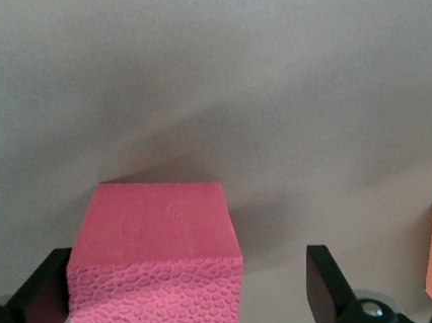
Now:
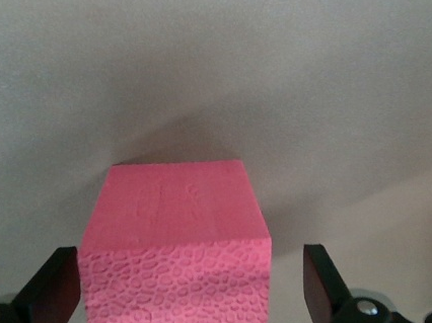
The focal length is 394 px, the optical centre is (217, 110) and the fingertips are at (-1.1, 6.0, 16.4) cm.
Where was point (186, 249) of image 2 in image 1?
[166, 265]
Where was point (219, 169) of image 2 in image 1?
[199, 191]
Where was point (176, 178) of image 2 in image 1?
[159, 198]
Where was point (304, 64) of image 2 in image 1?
[282, 96]
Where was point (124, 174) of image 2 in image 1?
[110, 193]
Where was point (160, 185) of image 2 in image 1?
[144, 205]
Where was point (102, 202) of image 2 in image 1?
[90, 219]
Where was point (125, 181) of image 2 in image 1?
[111, 199]
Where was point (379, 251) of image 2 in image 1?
[349, 268]
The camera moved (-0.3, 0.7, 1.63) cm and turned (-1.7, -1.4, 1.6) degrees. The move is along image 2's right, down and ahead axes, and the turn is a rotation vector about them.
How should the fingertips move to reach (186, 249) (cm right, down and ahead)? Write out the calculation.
Same point in image 1: (166, 265)
Lens distortion: small
Without the rotation = (166, 265) rotated by (1.7, 1.4, -1.6) degrees = (180, 252)
Disparity in x = 180 - 186 = -6 px, too small to triangulate
Depth ≈ 12.0 cm
Right of the camera = (x - centre x) * depth / focal length = (186 - 217) * 12.0 / 394 = -0.9 cm
Down from the camera = (y - centre y) * depth / focal length = (249 - 110) * 12.0 / 394 = 4.2 cm
From the fingertips = (right, down, depth) - fingertips = (-0.9, 4.2, 12.0) - (-1.1, 6.0, 16.4) = (0.2, -1.8, -4.4) cm
Would the fingertips close on that exact spot? no
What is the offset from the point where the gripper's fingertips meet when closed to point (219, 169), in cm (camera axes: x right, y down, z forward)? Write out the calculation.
Same point in image 1: (199, 191)
Lens distortion: small
Without the rotation = (199, 191) rotated by (1.7, 1.4, -1.6) degrees = (211, 179)
Disparity in y = 179 - 169 = 10 px
Pixels from centre = 179 - 110 = 69 px
Depth = (focal length * move down - pixels from centre * move ahead) / disparity = (394 * 0.7 - 69 * 1.63) / 10 = (275.8 - 112.47) / 10 = 163.33 / 10 = 16.3 cm
Right of the camera = (x - centre x) * depth / focal length = (219 - 217) * 16.3 / 394 = 0.1 cm
Down from the camera = (y - centre y) * depth / focal length = (169 - 110) * 16.3 / 394 = 2.4 cm
From the fingertips = (right, down, depth) - fingertips = (0.1, 2.4, 16.3) - (-1.1, 6.0, 16.4) = (1.2, -3.6, -0.1) cm
Would the fingertips close on that exact spot? no
